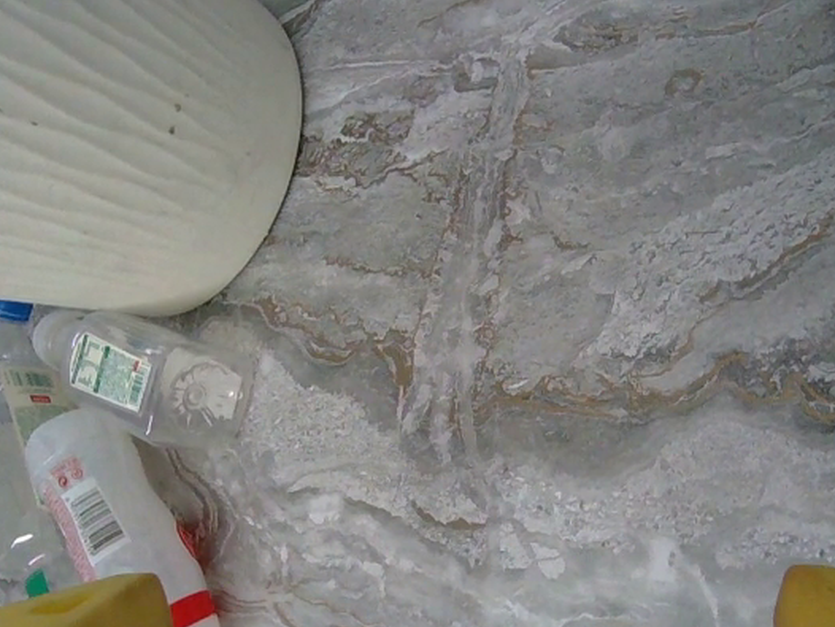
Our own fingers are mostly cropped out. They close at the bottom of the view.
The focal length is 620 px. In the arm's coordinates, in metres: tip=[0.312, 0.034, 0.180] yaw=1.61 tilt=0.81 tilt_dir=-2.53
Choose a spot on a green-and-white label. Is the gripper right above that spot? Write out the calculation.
Green-and-white label: pixel (107, 372)
Spot straight below the gripper: (688, 536)
Offset right in the picture ~ -0.282 m
Offset up in the picture ~ 0.087 m
Picture right, in the arm's axes = (cos(yaw), sin(yaw)) = (cos(1.61), sin(1.61)) = (-0.039, 0.999)
Picture up, in the arm's axes = (-sin(yaw), cos(yaw)) = (-0.999, -0.039)
Move = offset right * picture right + offset up * picture up = -0.282 * (-0.039, 0.999) + 0.087 * (-0.999, -0.039) = (-0.076, -0.285) m
Target = tip + move = (0.312, 0.034) + (-0.076, -0.285) = (0.236, -0.251) m
Distance to move = sqrt((-0.076)**2 + (-0.285)**2) = 0.295 m
Lined up (within 0.02 m)? 0.295 >= 0.02, so no
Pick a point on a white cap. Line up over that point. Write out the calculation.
White cap: pixel (54, 332)
Spot straight below the gripper: (688, 536)
Offset right in the picture ~ -0.348 m
Offset up in the picture ~ 0.120 m
Picture right, in the arm's axes = (cos(yaw), sin(yaw)) = (cos(1.61), sin(1.61)) = (-0.039, 0.999)
Picture up, in the arm's axes = (-sin(yaw), cos(yaw)) = (-0.999, -0.039)
Move = offset right * picture right + offset up * picture up = -0.348 * (-0.039, 0.999) + 0.120 * (-0.999, -0.039) = (-0.106, -0.352) m
Target = tip + move = (0.312, 0.034) + (-0.106, -0.352) = (0.206, -0.318) m
Distance to move = sqrt((-0.106)**2 + (-0.352)**2) = 0.368 m
Lined up before the move (within 0.02 m)? 0.368 >= 0.02, so no
